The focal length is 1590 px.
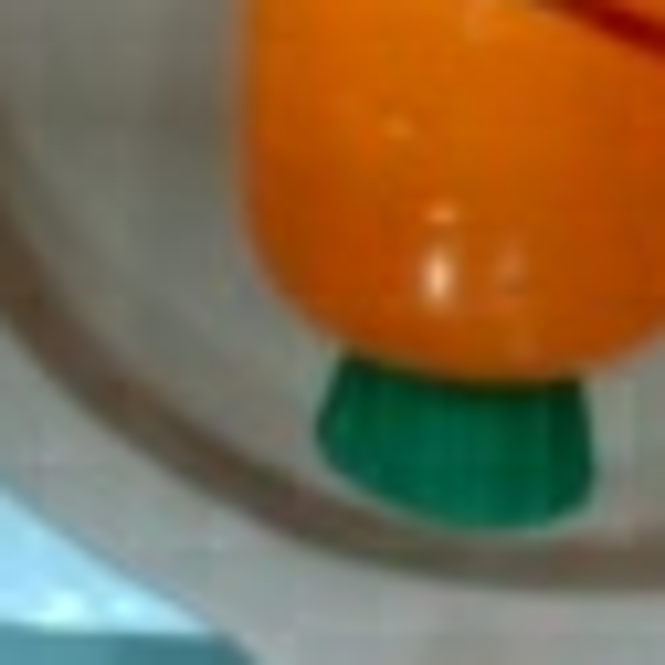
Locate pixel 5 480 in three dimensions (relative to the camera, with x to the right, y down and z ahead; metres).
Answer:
(-0.027, 0.012, 0.134)

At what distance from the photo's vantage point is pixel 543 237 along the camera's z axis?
0.11 meters

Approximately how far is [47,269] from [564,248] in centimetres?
5.0

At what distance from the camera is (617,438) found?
139mm

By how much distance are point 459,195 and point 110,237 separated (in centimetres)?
4.3

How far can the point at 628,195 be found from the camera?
0.346 ft

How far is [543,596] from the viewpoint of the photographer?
0.14m

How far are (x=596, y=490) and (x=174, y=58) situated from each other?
0.172 ft

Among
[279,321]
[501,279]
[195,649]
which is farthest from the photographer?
[195,649]

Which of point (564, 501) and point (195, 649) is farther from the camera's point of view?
point (195, 649)

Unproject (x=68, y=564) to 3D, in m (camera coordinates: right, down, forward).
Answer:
(-0.026, 0.023, 0.160)

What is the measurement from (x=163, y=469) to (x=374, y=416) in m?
0.02

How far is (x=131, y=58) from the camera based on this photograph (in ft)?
0.43

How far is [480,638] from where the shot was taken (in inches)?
5.44

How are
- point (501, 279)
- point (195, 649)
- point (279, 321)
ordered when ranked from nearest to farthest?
point (501, 279) → point (279, 321) → point (195, 649)

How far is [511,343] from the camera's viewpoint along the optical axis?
0.361 feet

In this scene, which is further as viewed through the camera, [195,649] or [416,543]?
[195,649]

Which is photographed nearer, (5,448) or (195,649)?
(5,448)

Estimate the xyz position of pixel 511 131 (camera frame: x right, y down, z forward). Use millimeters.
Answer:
(12, -13, 102)

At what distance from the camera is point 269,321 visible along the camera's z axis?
0.14m

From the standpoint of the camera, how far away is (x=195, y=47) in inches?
5.18
